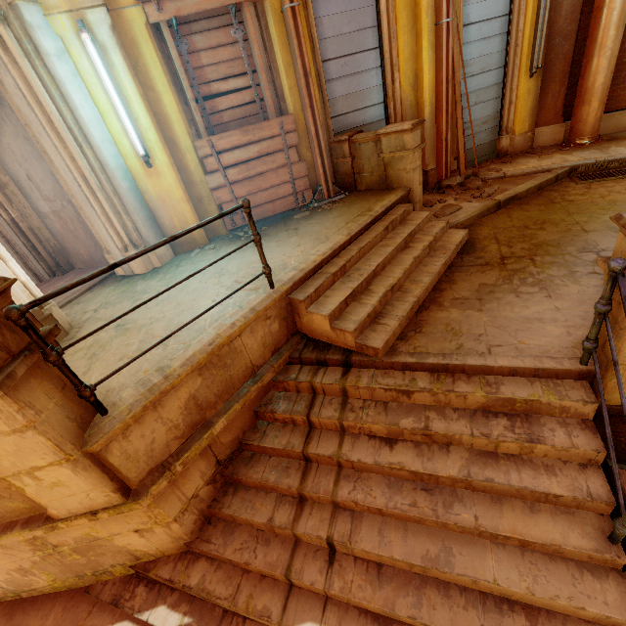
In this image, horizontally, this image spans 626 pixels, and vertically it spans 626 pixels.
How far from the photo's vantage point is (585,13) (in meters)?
6.15

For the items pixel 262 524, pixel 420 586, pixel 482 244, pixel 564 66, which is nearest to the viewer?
pixel 420 586

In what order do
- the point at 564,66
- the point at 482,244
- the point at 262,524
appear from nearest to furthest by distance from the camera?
the point at 262,524, the point at 482,244, the point at 564,66

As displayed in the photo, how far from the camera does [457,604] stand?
2406mm

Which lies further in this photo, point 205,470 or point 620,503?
point 205,470

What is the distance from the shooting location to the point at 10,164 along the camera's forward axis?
4984mm

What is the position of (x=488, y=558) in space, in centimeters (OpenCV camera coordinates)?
(136, 191, 243)

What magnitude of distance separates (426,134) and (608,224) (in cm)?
349

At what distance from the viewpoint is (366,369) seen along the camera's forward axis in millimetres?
3361

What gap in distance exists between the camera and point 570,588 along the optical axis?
7.22 feet

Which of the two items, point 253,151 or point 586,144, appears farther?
point 586,144

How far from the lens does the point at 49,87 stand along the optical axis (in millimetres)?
3807

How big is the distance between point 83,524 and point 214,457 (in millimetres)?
1200

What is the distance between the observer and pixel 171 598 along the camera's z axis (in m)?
3.16

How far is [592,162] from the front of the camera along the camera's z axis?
5891mm

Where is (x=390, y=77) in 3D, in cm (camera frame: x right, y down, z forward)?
(144, -435, 579)

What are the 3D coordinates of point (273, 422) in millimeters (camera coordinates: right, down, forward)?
(-449, 1236, 3547)

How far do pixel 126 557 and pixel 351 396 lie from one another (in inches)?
112

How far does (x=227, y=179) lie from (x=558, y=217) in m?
5.33

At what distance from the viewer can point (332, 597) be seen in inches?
108

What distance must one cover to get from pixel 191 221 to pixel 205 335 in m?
3.02

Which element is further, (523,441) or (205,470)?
(205,470)

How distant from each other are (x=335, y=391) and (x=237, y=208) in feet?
6.89
